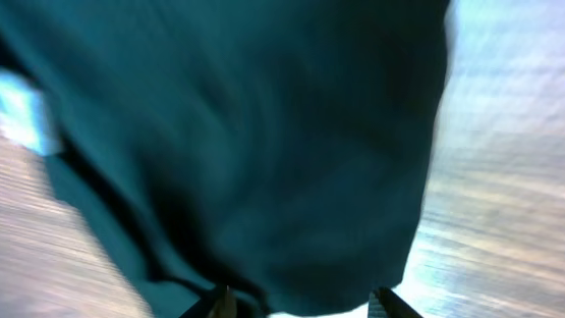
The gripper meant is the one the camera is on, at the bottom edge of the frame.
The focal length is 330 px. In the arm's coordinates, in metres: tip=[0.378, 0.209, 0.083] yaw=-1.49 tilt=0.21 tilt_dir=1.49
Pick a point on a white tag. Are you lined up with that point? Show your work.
White tag: pixel (14, 98)
Spot straight below the gripper: (335, 189)
Offset right in the picture ≈ -0.192 m
Offset up in the picture ≈ 0.040 m
Picture right, in the arm's axes = (cos(yaw), sin(yaw)) = (cos(-1.49), sin(-1.49)) = (0.081, -0.997)
Picture up, in the arm's axes = (-sin(yaw), cos(yaw)) = (0.997, 0.081)
Move = offset right · picture right + offset up · picture up = -0.192 · (0.081, -0.997) + 0.040 · (0.997, 0.081) = (0.024, 0.195) m
Goal = tip + move = (0.378, 0.209) + (0.024, 0.195) = (0.402, 0.404) m
Distance to move = √(0.024² + 0.195²) = 0.196 m
Lined up (within 0.02 m)? 0.196 ≥ 0.02, so no
